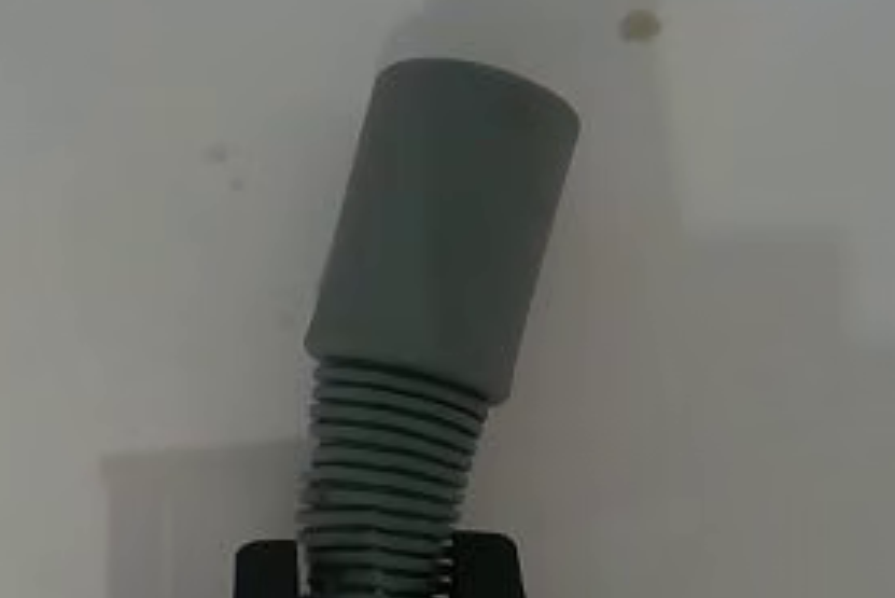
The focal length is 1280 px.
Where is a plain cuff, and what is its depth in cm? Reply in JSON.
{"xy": [447, 208], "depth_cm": 15.8}
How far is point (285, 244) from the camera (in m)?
0.160
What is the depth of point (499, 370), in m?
0.161
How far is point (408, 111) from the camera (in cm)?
15.9
